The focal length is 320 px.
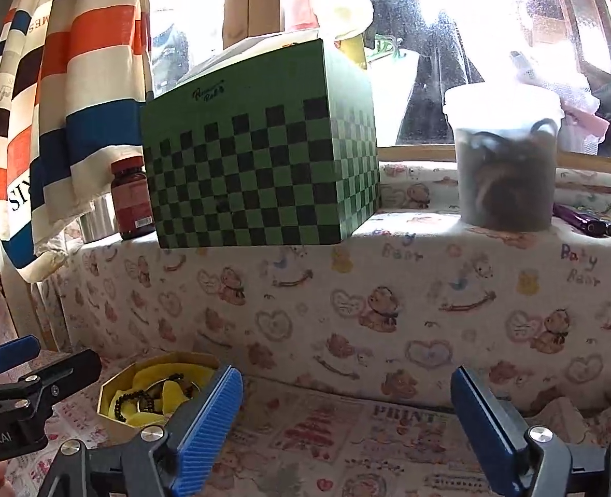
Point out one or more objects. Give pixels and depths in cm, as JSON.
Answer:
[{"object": "sunny windowsill", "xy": [502, 239], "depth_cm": 17.9}]

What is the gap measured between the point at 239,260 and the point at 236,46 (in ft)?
0.633

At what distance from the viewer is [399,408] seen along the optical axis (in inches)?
9.14

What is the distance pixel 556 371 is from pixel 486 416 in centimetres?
18.2

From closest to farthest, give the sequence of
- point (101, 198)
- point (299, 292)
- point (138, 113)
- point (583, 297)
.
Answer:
point (583, 297) < point (299, 292) < point (138, 113) < point (101, 198)

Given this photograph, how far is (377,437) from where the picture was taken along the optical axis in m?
0.204

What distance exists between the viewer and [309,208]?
0.201 meters

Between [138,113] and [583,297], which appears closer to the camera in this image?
[583,297]

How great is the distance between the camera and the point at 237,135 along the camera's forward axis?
0.206m

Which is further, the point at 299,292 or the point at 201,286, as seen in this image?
the point at 201,286

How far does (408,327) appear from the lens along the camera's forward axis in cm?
21.8

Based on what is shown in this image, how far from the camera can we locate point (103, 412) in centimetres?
19.8

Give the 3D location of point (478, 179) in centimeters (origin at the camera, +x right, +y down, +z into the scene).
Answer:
(12.1, -5.3, 20.0)

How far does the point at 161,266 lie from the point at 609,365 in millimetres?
427

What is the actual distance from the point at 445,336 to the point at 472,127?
0.504ft

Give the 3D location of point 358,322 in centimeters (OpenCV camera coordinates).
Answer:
(4.0, 5.6, 23.5)

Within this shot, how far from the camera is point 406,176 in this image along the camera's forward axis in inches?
11.75

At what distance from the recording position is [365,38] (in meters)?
0.605
